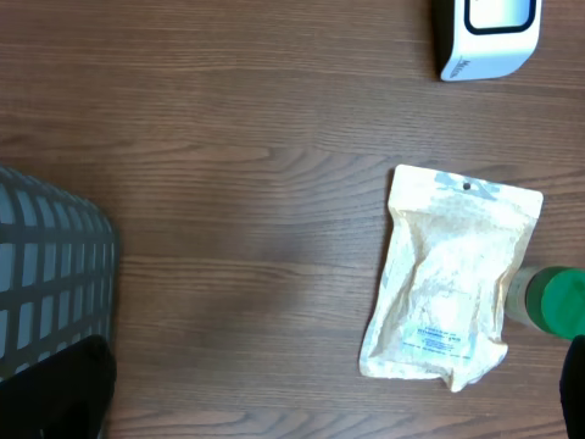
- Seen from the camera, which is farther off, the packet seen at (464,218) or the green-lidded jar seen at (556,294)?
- the packet
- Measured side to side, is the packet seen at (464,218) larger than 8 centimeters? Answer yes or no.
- yes
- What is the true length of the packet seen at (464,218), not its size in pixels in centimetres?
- 21.5 centimeters
